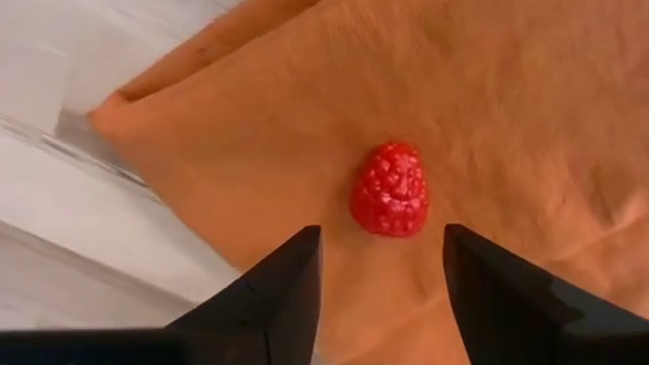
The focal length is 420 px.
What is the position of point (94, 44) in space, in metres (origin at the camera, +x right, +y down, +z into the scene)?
(-0.065, -0.039, 0.121)

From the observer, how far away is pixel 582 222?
13.1 cm

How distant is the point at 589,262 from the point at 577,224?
0.74 inches

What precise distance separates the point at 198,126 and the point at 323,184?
0.041m

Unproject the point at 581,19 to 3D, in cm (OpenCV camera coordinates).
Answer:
(6.4, -4.1, 9.9)

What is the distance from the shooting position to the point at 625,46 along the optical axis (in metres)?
0.103

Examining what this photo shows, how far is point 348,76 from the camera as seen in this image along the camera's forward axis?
0.359ft

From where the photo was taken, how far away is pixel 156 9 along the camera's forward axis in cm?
11.5

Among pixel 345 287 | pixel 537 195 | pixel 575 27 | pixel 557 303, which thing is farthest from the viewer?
pixel 345 287

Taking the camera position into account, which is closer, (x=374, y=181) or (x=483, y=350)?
(x=483, y=350)

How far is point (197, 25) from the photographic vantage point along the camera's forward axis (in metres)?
0.116

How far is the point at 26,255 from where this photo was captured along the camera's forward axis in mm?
163

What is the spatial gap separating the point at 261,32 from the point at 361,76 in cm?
3.0

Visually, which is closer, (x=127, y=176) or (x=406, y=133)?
(x=406, y=133)

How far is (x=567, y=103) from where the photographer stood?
111 mm

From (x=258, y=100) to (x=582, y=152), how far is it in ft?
0.314

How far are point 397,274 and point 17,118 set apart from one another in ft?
0.436

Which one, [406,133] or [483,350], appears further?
[406,133]

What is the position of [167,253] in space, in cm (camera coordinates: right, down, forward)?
(-5.7, 2.6, 15.8)

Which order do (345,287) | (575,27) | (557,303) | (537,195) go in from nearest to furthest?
(557,303) < (575,27) < (537,195) < (345,287)

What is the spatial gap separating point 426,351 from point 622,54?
12.7 cm

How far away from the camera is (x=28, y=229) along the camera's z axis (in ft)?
0.512

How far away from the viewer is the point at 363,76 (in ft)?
0.356
